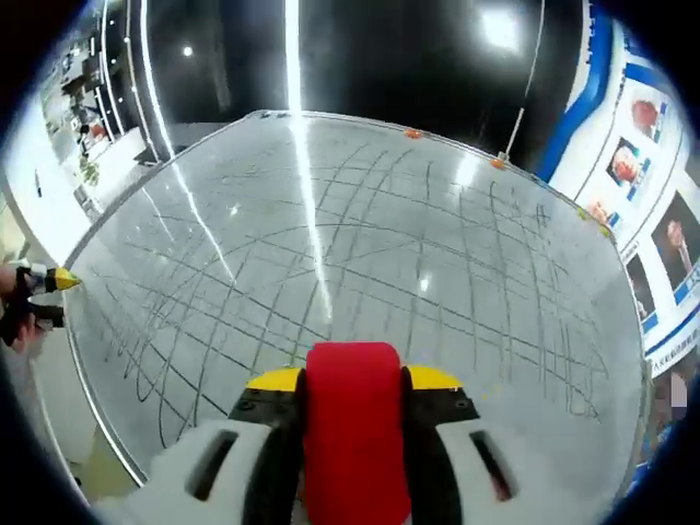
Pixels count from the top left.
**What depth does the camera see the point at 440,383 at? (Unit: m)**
0.088 m.

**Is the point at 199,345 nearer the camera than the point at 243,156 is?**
Yes.

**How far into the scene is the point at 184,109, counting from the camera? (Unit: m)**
2.183 m.

